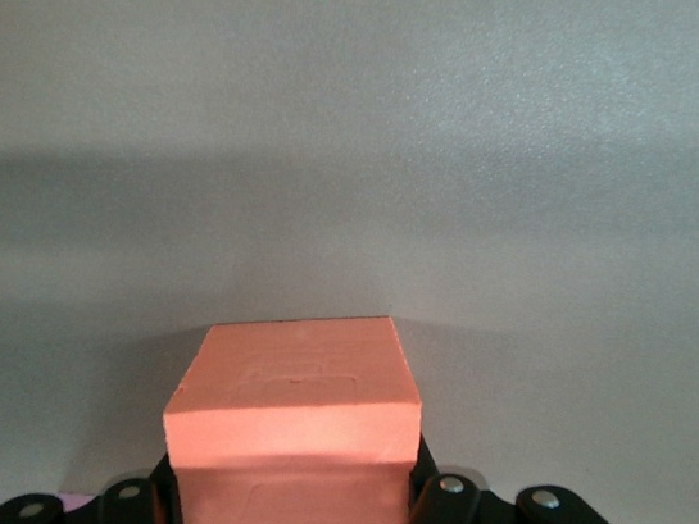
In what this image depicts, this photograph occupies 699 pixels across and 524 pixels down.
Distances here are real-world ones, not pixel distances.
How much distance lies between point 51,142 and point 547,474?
0.698 ft

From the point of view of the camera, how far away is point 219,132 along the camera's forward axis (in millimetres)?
157

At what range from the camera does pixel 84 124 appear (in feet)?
0.509

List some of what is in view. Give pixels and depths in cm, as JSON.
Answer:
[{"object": "orange block", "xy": [295, 417], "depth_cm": 11.7}]

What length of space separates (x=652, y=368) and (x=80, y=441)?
8.33 inches

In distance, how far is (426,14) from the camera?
0.501 ft

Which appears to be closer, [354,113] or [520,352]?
[354,113]

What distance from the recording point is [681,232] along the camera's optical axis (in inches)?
6.79

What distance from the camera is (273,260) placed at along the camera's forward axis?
0.167m

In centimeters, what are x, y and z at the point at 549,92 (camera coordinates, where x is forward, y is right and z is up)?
(16.0, 6.4, 5.4)

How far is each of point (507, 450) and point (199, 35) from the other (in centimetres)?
18.1

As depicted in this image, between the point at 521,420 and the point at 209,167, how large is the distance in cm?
14.4

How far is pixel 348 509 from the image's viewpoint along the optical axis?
0.126 m

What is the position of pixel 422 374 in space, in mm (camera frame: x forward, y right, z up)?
(180, 26, -41)

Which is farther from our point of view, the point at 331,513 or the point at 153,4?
the point at 153,4

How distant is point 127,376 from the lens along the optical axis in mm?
174

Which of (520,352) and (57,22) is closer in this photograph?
(57,22)

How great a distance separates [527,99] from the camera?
160mm
